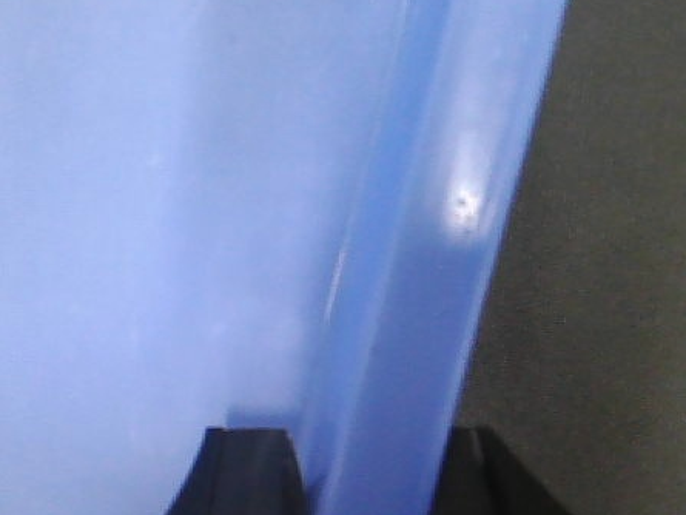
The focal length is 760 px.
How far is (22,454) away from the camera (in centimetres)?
14.2

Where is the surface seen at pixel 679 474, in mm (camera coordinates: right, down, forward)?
(135, 87, 307)

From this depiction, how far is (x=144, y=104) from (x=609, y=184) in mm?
246

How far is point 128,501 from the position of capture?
14.4cm

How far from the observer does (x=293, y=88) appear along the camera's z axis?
139mm

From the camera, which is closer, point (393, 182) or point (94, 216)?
point (393, 182)

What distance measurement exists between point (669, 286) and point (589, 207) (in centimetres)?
4.8

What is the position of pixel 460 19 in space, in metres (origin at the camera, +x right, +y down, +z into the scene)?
(0.015, -0.030, 0.097)

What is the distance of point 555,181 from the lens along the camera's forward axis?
0.321 metres

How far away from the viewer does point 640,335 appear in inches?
12.17

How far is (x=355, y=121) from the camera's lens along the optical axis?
0.450 ft

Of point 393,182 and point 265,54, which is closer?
point 393,182

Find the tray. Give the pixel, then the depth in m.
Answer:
(84, 208), 0.140 m

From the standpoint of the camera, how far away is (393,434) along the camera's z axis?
0.308ft

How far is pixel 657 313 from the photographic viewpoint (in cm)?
31.0

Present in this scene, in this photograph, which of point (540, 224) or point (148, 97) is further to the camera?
point (540, 224)

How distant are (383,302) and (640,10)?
276 mm

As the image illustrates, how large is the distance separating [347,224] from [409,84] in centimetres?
2.7
